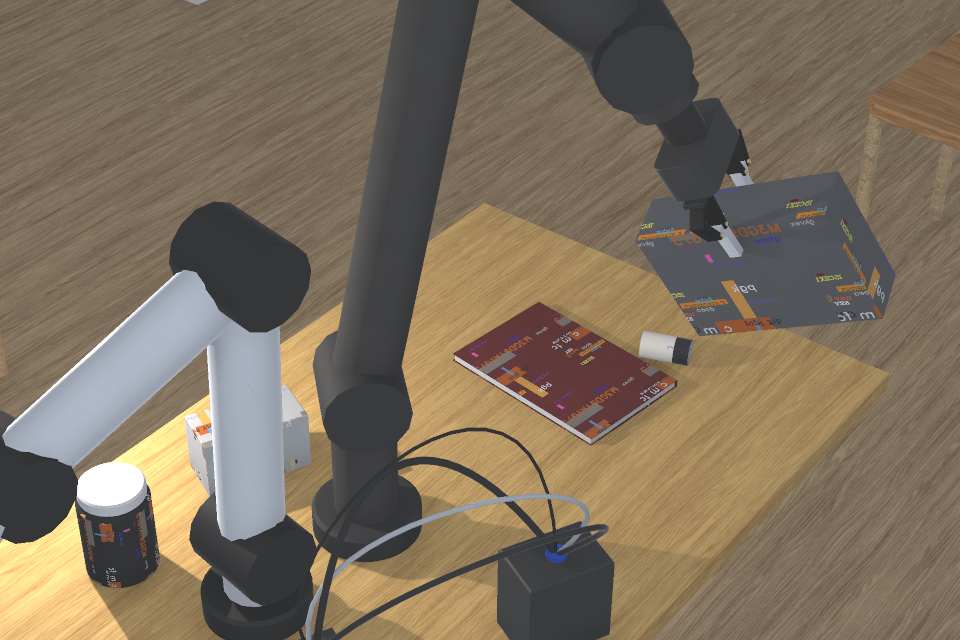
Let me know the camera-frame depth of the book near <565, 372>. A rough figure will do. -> Roughly 7 feet
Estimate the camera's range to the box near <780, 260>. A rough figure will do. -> Roughly 6 feet
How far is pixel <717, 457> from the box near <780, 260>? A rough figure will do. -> Roughly 1 foot
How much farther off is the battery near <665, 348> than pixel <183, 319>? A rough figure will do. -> Roughly 2 feet
